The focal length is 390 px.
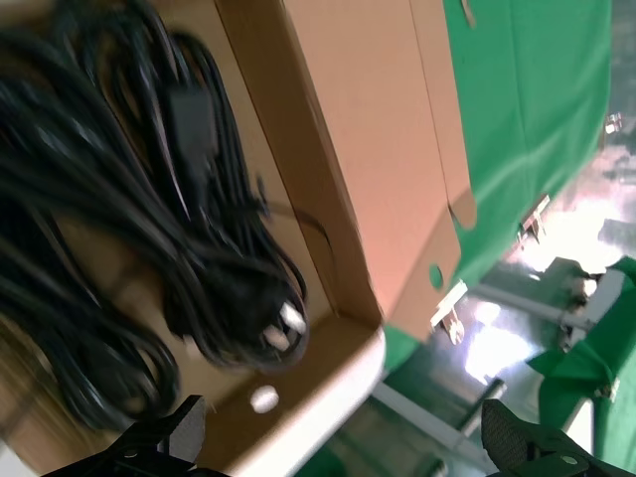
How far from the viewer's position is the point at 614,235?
3442 millimetres

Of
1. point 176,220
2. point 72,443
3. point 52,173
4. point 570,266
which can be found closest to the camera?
point 52,173

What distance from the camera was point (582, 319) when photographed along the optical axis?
4.667ft

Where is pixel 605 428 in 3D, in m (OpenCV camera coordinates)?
(0.855, 0.562, 1.152)

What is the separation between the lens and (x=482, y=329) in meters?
2.219

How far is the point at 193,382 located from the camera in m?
0.256

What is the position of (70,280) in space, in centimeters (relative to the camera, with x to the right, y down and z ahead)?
(-12.0, 1.9, 18.5)

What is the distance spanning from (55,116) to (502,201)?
48.0 centimetres

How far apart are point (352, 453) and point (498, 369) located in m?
1.183

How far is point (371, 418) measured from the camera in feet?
5.876

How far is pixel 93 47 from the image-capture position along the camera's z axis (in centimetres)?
15.3

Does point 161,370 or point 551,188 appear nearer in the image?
point 161,370

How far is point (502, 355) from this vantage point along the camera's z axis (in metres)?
2.409

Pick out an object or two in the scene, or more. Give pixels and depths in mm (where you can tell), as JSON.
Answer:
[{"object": "cables", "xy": [130, 199]}, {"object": "box wall", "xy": [299, 398], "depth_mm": 258}]

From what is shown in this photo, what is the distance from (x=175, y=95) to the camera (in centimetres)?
16.8

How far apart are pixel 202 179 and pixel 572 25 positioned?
22.21 inches

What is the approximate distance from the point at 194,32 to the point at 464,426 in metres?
2.568

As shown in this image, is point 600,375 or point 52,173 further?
point 600,375
